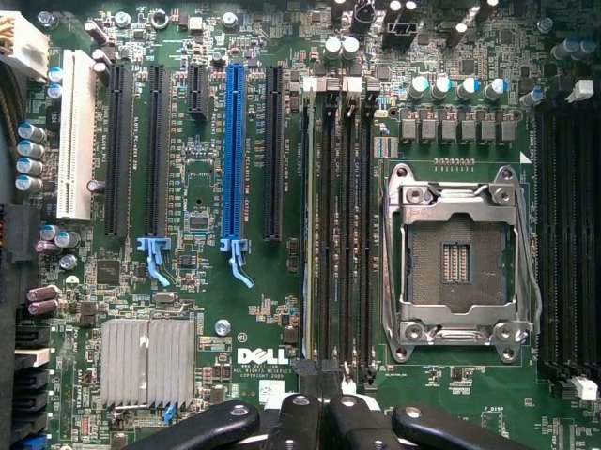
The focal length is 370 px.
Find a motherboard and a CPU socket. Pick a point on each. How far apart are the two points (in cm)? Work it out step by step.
Motherboard: pixel (266, 187), depth ≈ 19.2 cm
CPU socket: pixel (455, 274), depth ≈ 19.2 cm
Gap in the image plane ≈ 10.9 cm
Depth gap = 19.2 - 19.2 = 0.0 cm
Straight-line distance = √(gap in the image plane² + depth gap²) = √(10.9² + 0.0²) = 10.9 cm
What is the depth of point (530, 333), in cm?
19.2
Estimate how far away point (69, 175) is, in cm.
18.5
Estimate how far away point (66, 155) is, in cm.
18.4
